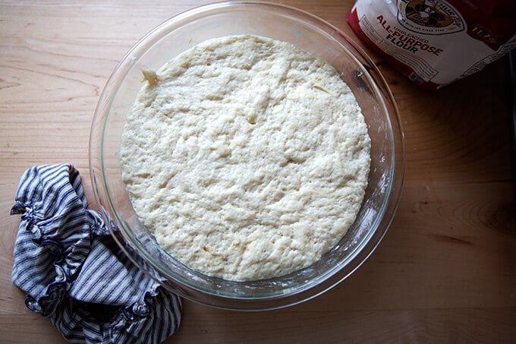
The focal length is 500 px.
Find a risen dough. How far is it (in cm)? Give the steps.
Location: (245, 158)
Endpoints: (122, 137), (366, 176)
Apparent size = √((366 - 122)² + (176 - 137)²) = 247 px
True size ≈ 21.5 cm
Distance from the camera = focal length · true size / apparent size = 500 · 21.5 / 247 = 43.5 cm
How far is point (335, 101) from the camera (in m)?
0.447
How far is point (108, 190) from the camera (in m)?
0.432
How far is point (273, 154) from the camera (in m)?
0.431
